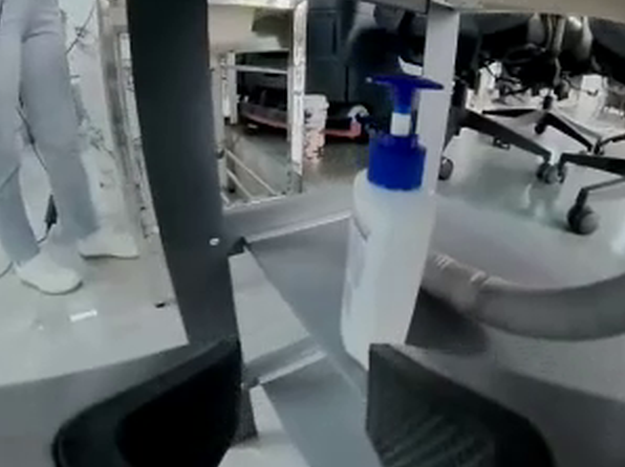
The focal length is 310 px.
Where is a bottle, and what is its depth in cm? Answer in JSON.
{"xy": [393, 206], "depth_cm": 14.7}
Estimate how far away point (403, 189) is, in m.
0.15
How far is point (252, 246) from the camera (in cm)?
31.9
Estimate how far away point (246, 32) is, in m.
0.71
